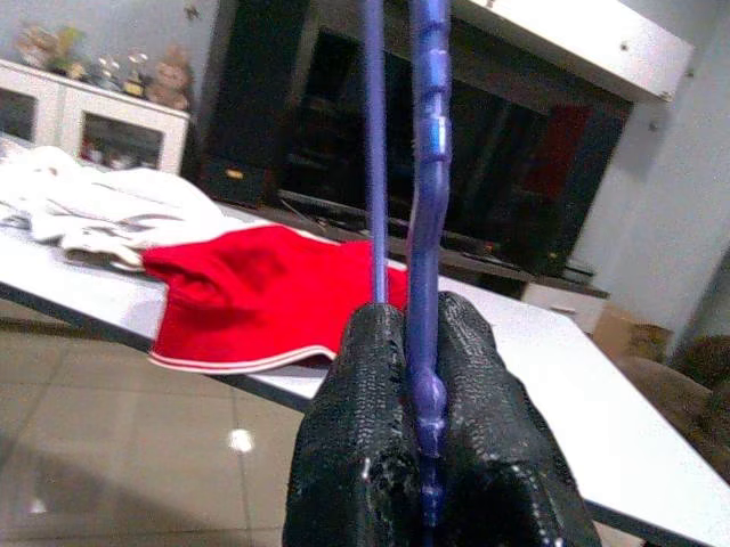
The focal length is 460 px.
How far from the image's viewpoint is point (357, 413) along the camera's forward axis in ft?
0.201

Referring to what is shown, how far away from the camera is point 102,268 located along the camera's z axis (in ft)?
1.645

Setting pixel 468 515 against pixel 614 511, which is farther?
pixel 614 511

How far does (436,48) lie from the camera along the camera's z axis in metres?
0.077

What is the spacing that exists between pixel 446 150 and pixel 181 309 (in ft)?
1.157

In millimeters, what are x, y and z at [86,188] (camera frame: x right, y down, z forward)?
(-337, -96, 548)

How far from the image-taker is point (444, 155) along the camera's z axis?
0.241 ft

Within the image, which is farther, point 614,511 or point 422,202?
point 614,511

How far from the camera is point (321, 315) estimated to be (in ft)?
1.425

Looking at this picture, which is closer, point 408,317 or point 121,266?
point 408,317

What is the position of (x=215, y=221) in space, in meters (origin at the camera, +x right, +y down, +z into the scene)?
(-0.179, -0.056, 0.540)

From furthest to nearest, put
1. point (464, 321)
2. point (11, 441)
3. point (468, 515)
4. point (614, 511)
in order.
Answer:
point (11, 441) > point (614, 511) > point (464, 321) > point (468, 515)

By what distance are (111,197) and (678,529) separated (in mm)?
638

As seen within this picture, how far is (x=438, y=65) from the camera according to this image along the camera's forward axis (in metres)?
0.077

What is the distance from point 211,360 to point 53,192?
1.081ft

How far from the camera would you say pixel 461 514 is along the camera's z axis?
58 mm

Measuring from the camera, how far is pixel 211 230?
1.725ft

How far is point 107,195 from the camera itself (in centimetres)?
53.9

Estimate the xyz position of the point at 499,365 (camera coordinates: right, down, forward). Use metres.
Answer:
(0.021, 0.015, 0.072)

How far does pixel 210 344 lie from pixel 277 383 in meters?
0.065

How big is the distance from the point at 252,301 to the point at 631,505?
0.352 m

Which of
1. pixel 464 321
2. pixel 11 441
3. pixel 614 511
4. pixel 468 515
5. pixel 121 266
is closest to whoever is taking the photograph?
pixel 468 515
